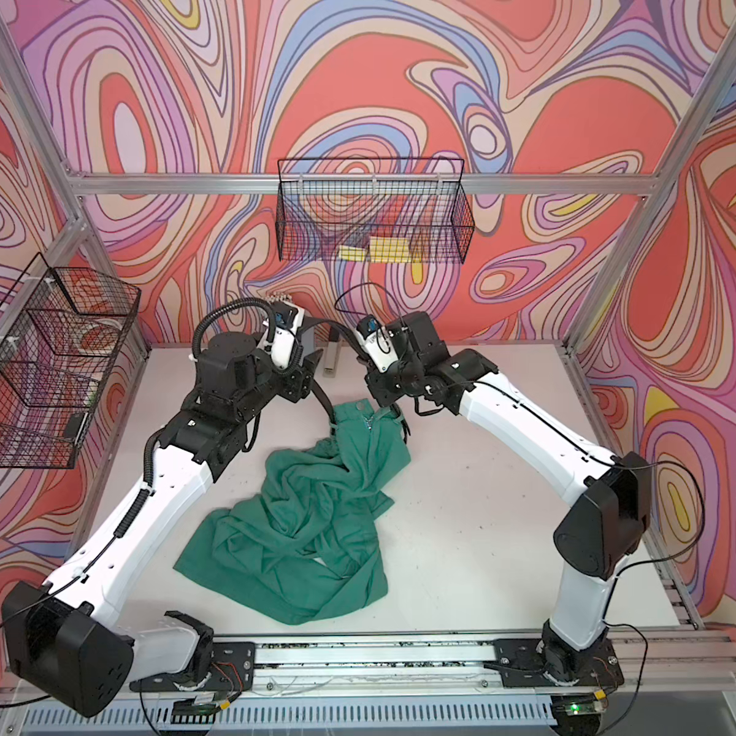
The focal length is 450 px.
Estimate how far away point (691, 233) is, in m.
0.853
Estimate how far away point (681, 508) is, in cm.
87.9
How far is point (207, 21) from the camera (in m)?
0.738
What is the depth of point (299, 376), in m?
0.638
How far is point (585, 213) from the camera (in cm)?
99.8
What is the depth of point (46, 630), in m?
0.435
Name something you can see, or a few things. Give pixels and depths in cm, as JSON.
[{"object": "aluminium front rail", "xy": [668, 663], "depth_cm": 76.6}, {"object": "yellow sticky note pad", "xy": [379, 254], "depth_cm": 85.4}]
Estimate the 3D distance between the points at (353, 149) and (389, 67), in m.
0.149
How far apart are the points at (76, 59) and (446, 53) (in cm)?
63.3
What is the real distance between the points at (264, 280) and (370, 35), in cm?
54.3
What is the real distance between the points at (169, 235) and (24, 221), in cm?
28.4
